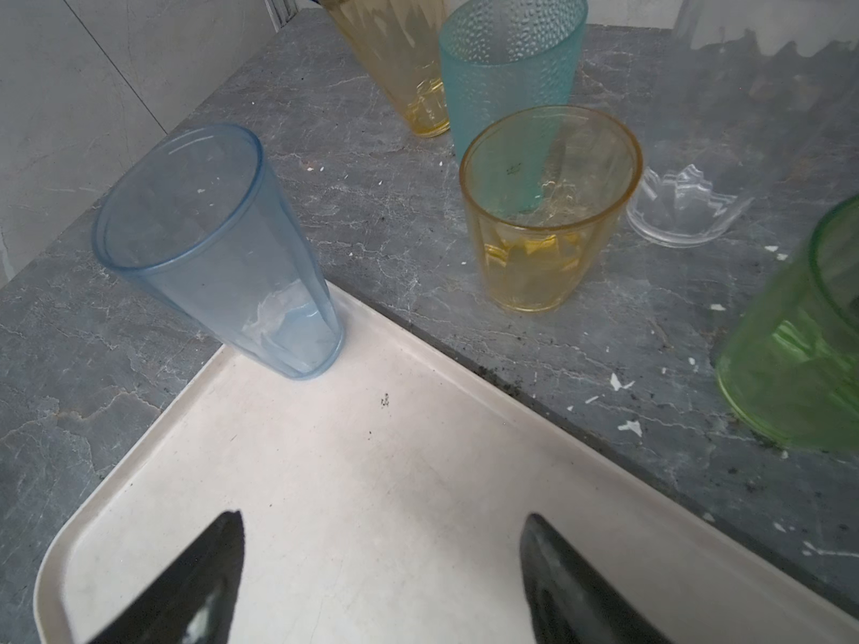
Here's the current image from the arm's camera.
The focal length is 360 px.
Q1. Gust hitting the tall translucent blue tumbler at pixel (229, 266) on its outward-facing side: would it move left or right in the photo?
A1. Right

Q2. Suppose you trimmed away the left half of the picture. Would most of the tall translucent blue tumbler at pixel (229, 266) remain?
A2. No

